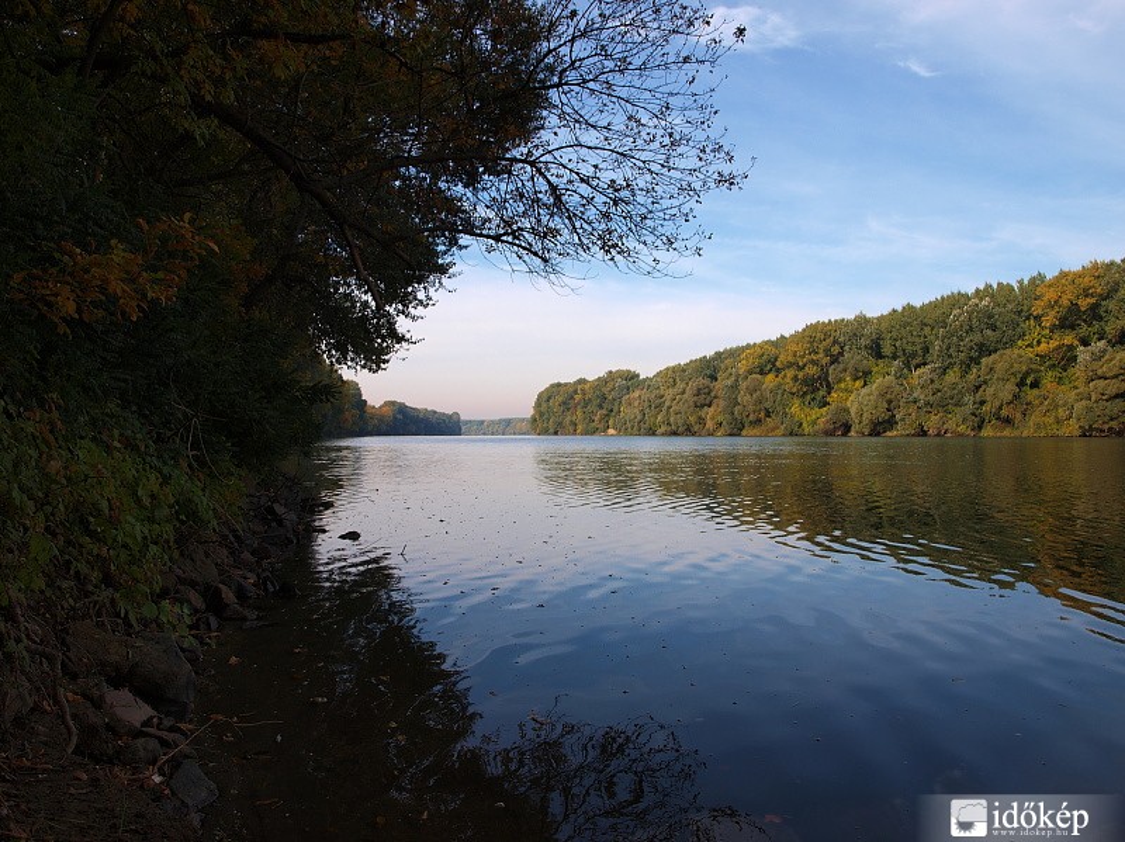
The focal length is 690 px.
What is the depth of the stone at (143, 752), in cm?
485.5
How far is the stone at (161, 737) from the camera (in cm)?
522.7
